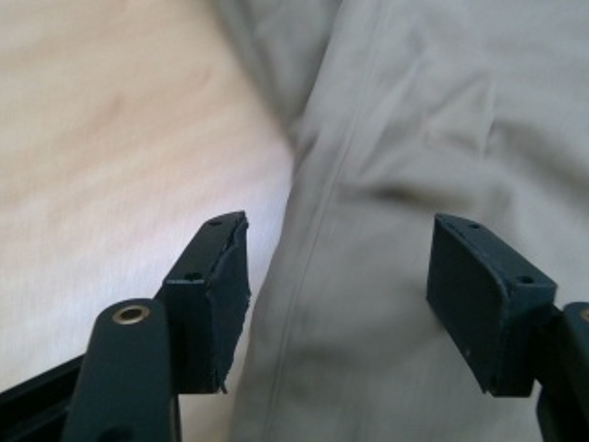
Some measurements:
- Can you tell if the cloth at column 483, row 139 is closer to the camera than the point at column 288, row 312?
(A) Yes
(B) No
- B
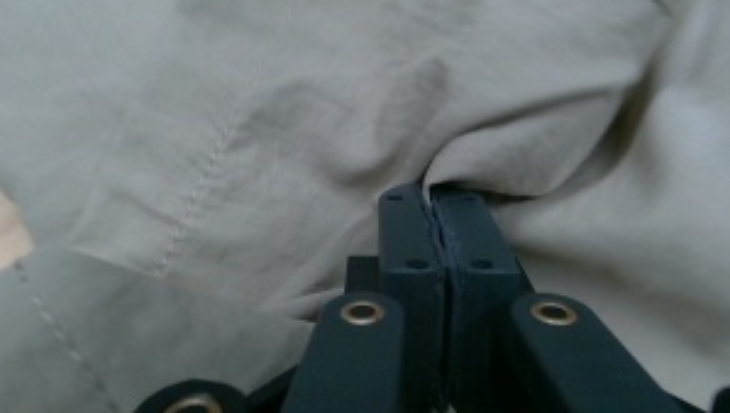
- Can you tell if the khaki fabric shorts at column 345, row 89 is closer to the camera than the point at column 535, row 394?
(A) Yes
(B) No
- B
